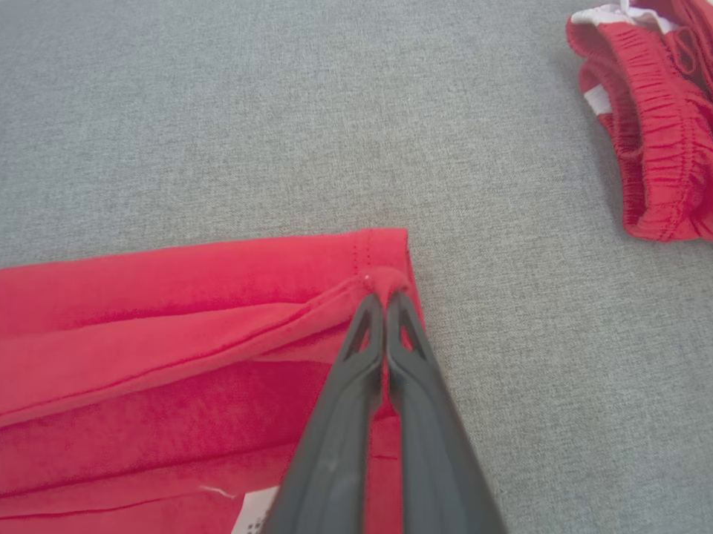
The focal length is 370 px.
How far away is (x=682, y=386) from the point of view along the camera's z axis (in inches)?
5.30

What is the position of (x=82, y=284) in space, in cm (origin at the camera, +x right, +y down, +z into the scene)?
(-10.4, 0.7, 15.0)

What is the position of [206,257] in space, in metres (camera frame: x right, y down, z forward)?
(-0.056, -0.003, 0.145)

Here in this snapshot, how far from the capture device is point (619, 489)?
126 mm

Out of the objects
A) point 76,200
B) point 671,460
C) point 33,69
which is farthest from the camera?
point 33,69

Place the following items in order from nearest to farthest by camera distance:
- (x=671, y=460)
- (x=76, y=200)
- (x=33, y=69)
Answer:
(x=671, y=460)
(x=76, y=200)
(x=33, y=69)

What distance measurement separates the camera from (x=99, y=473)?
144 mm

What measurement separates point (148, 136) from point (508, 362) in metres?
0.206

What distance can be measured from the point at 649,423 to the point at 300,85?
23.4 cm

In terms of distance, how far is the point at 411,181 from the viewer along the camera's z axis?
0.585 ft

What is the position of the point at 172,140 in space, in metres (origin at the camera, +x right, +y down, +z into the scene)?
(-0.092, -0.063, 0.199)

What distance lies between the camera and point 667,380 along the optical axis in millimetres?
136

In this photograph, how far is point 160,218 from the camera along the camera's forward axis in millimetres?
181

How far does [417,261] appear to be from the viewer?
0.531 feet

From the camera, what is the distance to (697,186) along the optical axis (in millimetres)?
133

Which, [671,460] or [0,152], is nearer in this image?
[671,460]

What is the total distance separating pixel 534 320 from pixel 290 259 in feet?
0.340

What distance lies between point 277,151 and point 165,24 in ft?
0.440

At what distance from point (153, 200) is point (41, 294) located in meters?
0.060

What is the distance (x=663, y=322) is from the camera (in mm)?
144

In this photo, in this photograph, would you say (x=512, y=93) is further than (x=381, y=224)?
Yes

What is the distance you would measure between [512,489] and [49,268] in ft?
0.662

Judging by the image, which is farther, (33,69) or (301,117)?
(33,69)
